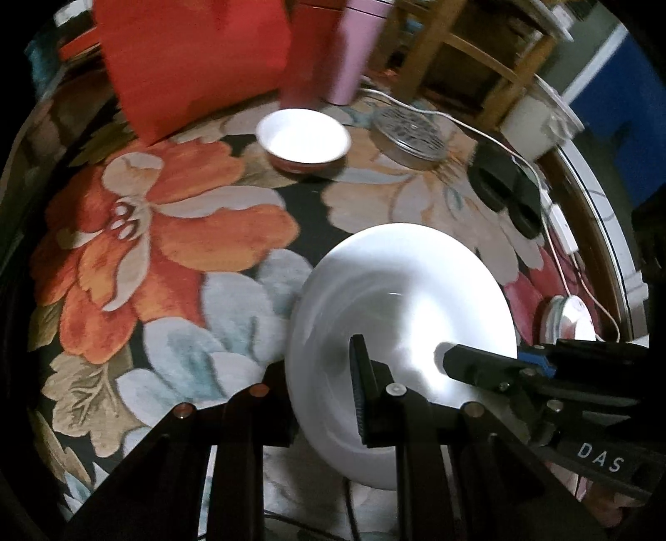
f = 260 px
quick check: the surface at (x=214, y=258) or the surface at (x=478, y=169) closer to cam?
The surface at (x=214, y=258)

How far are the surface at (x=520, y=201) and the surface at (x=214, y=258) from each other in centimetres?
51.2 cm

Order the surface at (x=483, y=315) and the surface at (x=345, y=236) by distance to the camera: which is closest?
The surface at (x=483, y=315)

